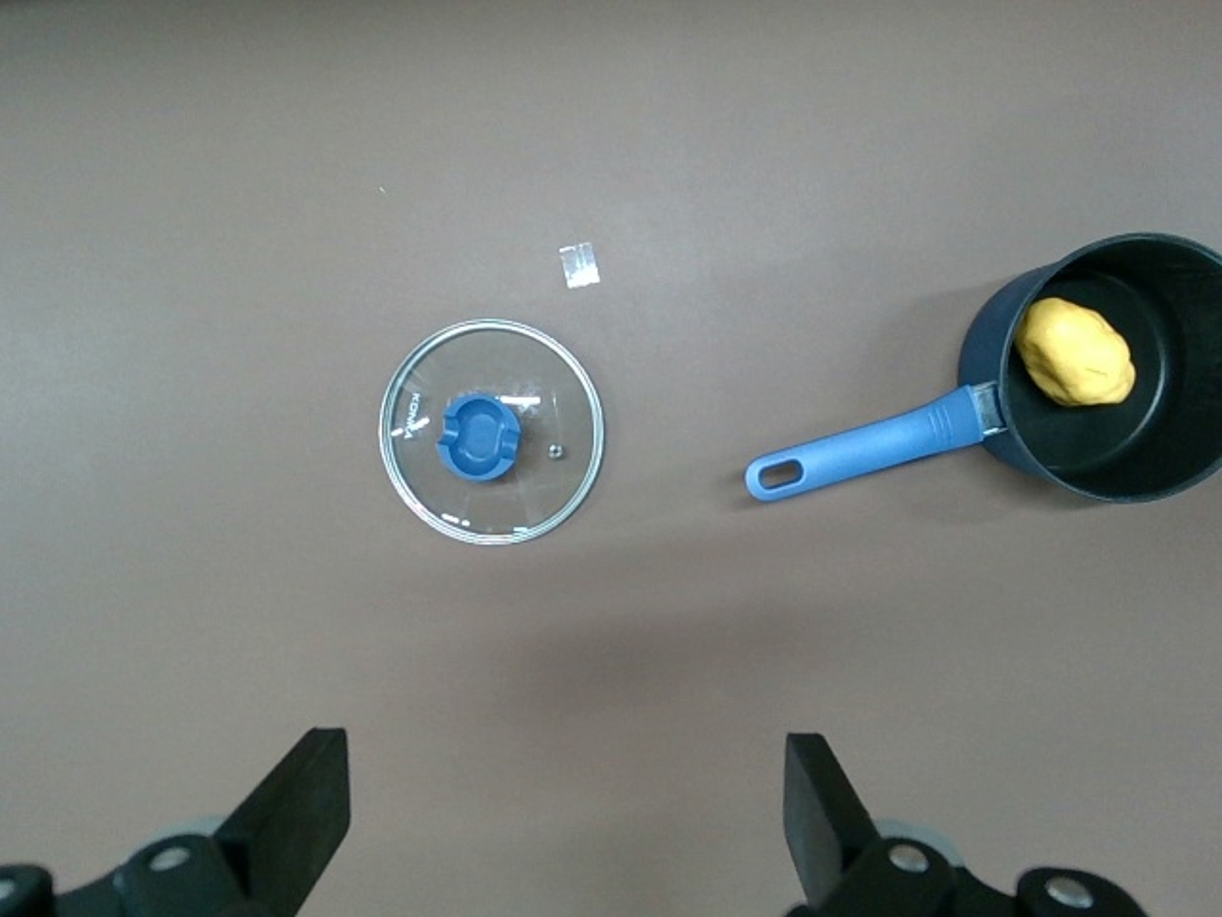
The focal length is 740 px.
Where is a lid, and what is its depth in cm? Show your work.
Position in the image: (491, 430)
Edge pixels: (491, 319), (491, 543)
Apparent span = 543 - 319 = 224 px
Real span ≈ 17.0 cm
Distance from the camera = focal length * real span / apparent span = 740 * 17.0 / 224 = 56.2 cm
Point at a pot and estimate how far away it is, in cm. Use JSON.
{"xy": [1169, 451], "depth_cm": 50.7}
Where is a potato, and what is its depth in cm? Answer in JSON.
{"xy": [1074, 354], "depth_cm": 48.0}
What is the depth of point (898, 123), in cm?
53.3
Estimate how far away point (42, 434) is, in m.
0.579
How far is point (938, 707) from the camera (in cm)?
57.2
